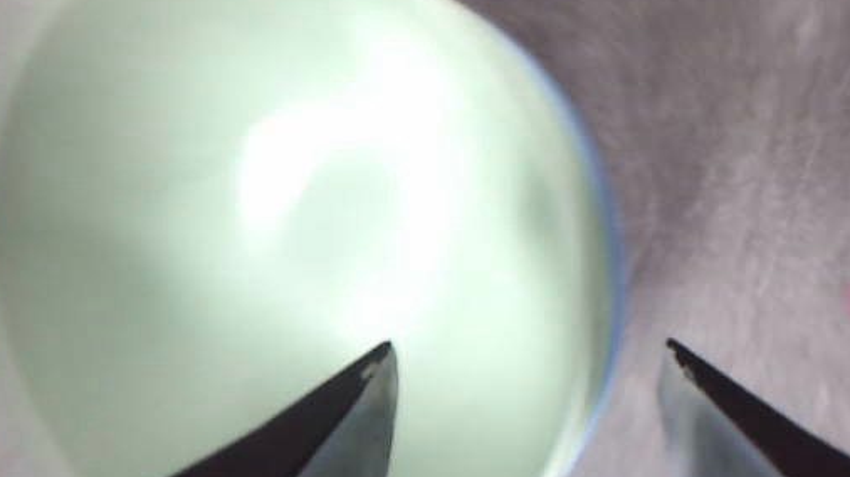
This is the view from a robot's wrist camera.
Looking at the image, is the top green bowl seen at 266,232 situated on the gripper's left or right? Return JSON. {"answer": "left"}
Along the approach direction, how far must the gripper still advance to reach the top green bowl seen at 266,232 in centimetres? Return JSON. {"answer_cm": 8.4}
